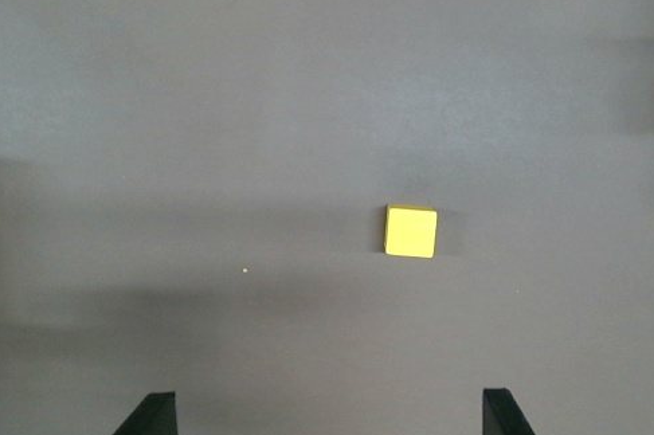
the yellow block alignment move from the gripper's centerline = Right: 6.1cm, then up: 0.1cm.
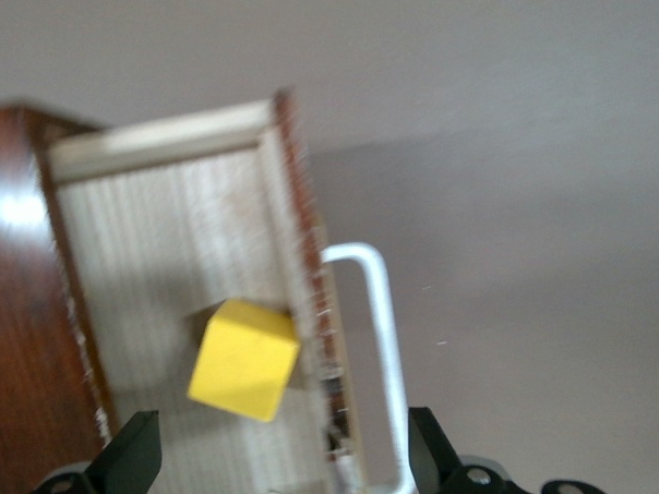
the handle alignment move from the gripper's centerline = Right: 6.2cm, then down: 9.5cm.
